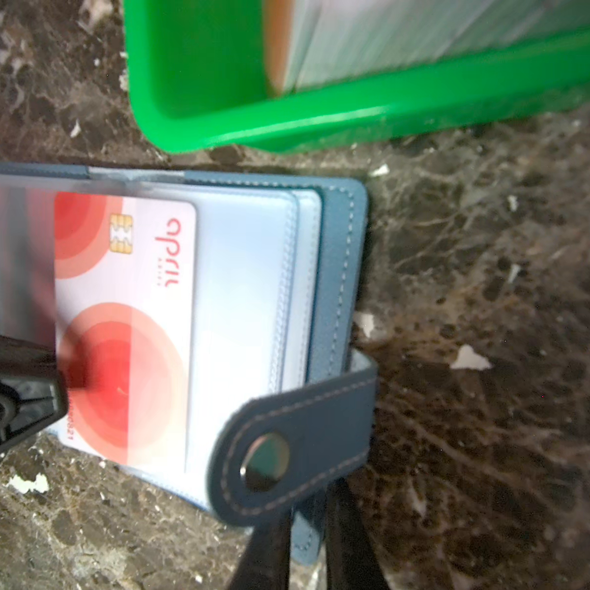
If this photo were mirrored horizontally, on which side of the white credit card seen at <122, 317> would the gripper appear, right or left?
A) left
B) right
A) left
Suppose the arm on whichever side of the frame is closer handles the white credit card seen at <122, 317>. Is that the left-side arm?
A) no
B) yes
B) yes
